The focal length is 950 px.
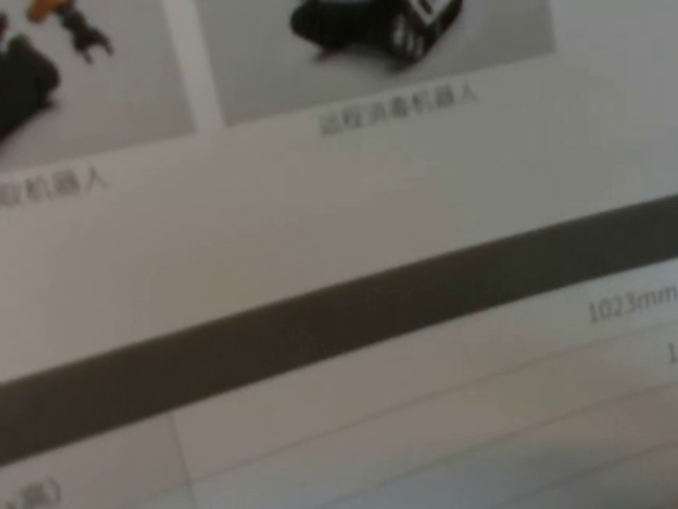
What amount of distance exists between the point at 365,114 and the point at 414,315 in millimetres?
23

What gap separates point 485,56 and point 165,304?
0.04 metres

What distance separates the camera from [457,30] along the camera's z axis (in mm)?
105

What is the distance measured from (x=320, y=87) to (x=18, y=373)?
4.3 centimetres

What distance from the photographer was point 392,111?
104mm

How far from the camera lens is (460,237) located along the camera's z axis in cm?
10.6

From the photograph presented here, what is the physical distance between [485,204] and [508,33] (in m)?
0.02

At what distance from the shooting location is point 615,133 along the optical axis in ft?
0.36

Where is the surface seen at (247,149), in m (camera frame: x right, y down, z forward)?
(-0.010, -0.011, 0.101)

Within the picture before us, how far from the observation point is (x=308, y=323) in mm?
103

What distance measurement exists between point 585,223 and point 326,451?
1.55 inches

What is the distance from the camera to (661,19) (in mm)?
110

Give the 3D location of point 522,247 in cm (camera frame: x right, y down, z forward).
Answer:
(2.1, -0.1, 10.8)

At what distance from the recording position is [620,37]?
4.28 inches

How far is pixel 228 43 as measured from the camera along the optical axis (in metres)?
0.10

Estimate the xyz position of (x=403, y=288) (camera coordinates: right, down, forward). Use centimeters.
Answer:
(0.7, 0.4, 10.5)

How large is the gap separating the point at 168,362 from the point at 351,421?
2.1cm

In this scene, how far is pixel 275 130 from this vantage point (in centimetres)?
10.2
